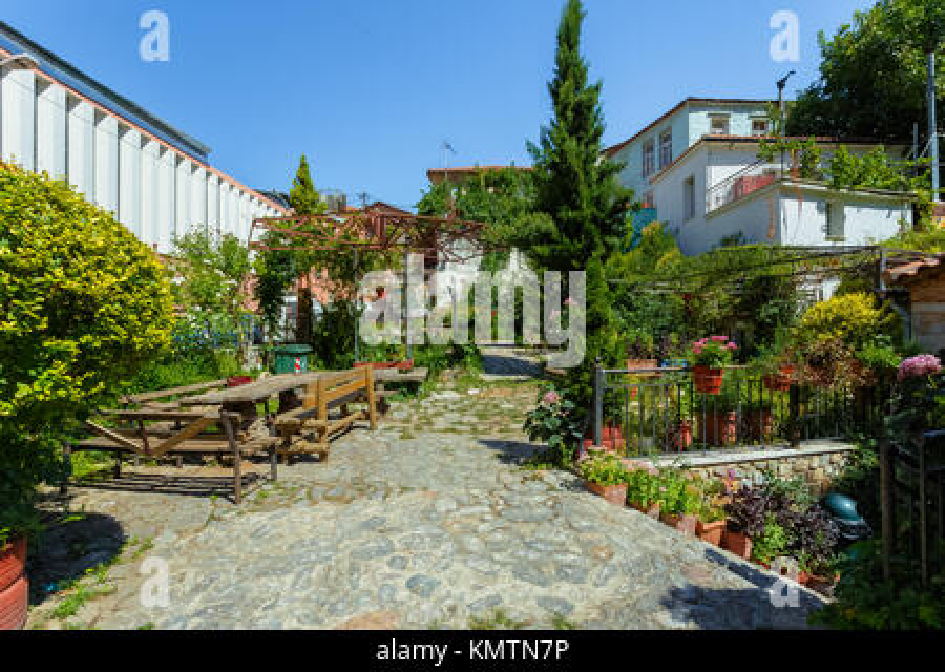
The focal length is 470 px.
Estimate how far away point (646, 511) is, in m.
4.160
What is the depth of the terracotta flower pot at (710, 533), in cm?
399.2
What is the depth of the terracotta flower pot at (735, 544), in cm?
390.3
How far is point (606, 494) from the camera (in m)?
4.375
